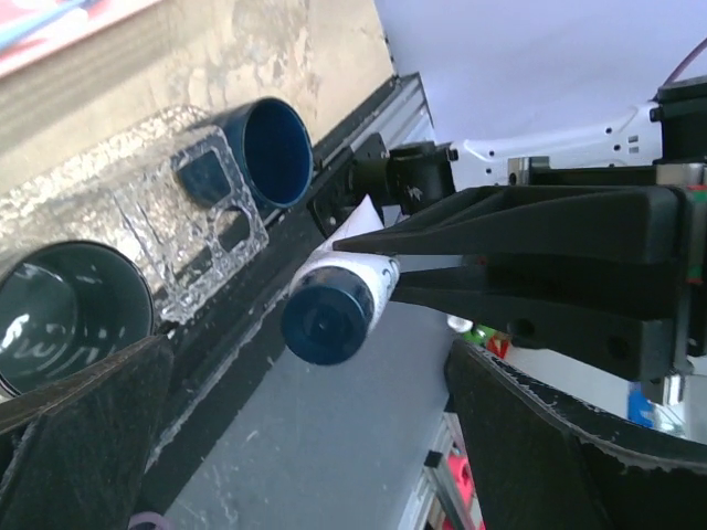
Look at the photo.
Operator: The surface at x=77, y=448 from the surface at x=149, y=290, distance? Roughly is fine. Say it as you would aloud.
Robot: two hundred four millimetres
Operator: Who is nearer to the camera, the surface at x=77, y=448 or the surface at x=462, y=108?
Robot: the surface at x=77, y=448
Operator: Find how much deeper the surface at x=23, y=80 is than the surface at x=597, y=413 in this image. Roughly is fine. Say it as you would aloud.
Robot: two hundred fifteen millimetres
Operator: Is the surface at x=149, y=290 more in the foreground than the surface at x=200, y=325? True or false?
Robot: true
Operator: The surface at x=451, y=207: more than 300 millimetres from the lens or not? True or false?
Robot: false
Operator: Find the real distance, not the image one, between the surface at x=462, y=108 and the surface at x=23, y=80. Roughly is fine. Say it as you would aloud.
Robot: six hundred sixty millimetres
